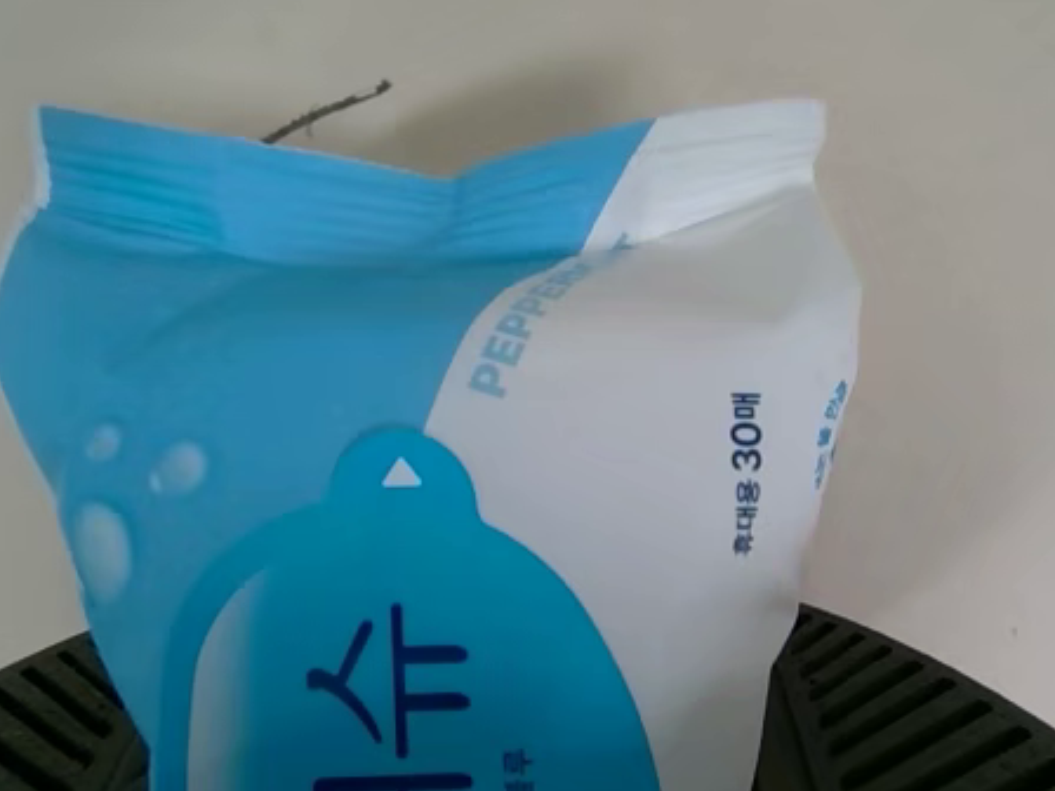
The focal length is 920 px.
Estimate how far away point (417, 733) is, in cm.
8.2
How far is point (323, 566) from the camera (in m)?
0.080
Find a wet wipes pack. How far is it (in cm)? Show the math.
Pixel: (434, 469)
Endpoints: (85, 608), (794, 608)
Apparent span = 794 - 85 = 709 px
True span ≈ 6.6 cm
Distance from the camera = focal length * true span / apparent span = 920 * 6.6 / 709 = 8.6 cm
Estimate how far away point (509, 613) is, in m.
0.082
